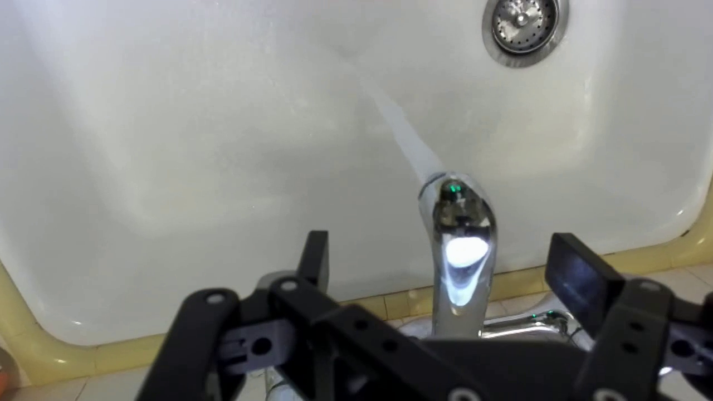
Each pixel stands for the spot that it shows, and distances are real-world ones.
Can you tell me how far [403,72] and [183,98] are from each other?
0.879 feet

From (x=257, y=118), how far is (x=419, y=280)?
0.912ft

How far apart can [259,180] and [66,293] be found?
23.9 cm

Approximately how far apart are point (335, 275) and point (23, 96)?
1.204 feet

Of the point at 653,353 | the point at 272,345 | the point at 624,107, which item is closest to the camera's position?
the point at 653,353

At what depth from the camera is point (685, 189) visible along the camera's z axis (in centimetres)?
46.6

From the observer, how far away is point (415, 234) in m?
0.502

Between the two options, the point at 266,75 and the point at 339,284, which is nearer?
the point at 339,284

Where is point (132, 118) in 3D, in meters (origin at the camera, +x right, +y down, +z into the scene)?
(-0.271, -0.100, 0.489)

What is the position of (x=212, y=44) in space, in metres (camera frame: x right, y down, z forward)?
(-0.168, -0.181, 0.467)

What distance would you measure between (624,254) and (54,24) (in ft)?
2.227

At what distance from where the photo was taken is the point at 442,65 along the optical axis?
20.14 inches

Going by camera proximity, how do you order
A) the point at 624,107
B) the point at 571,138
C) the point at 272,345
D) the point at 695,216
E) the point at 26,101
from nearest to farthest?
the point at 272,345, the point at 26,101, the point at 695,216, the point at 624,107, the point at 571,138

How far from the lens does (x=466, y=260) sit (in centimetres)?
17.1

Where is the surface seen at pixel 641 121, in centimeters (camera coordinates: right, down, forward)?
(34.3, -9.8, 49.9)

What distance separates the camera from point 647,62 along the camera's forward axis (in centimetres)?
48.1

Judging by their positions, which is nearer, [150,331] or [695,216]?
[150,331]

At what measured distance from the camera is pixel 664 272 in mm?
464

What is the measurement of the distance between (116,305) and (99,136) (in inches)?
7.92

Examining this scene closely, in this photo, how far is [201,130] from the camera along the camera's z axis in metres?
0.505

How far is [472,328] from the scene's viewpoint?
20.3 cm

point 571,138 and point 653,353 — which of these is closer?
point 653,353

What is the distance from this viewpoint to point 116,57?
460mm
